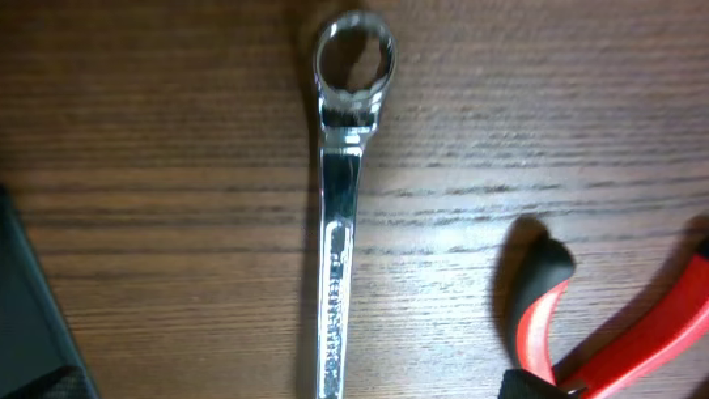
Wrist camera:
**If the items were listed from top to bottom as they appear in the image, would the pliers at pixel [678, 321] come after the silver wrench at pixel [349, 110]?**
yes

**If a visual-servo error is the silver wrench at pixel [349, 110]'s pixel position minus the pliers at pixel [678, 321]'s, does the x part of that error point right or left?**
left

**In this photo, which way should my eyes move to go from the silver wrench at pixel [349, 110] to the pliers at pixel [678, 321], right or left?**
right

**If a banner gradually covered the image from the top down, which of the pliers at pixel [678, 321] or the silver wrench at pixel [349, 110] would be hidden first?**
the silver wrench

